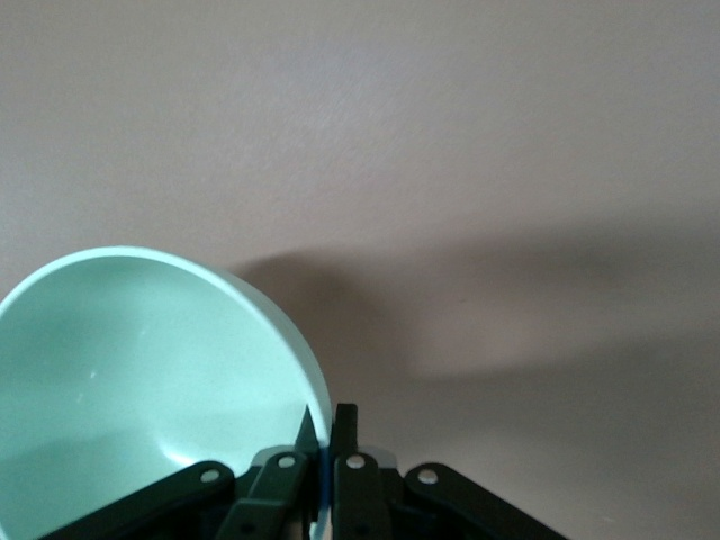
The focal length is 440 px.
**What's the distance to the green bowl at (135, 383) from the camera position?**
roughly 183 mm

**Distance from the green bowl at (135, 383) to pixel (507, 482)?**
roughly 182 mm

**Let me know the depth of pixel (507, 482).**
roughly 218 mm

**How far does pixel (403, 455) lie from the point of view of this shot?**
roughly 226 mm

